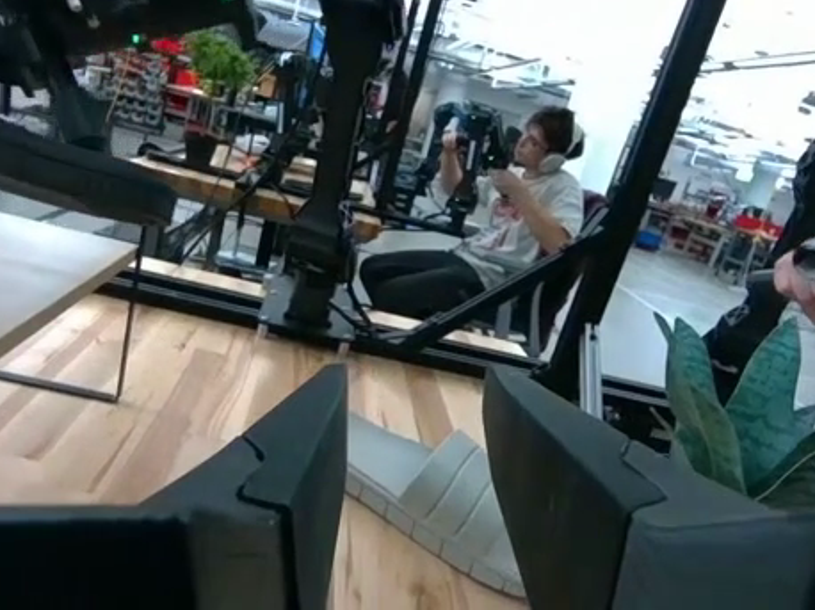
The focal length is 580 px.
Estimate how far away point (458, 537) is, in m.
0.427
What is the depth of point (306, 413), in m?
0.083
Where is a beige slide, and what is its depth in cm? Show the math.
Pixel: (419, 484)
Edges: (413, 540), (478, 444)
Span in the image = √((478 - 413)² + (540 - 444)²) = 116 px
Real span ≈ 9.4 cm
Distance = focal length · real span / span in the image = 580 · 9.4 / 116 = 47.0 cm
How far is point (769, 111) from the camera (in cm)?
384.7
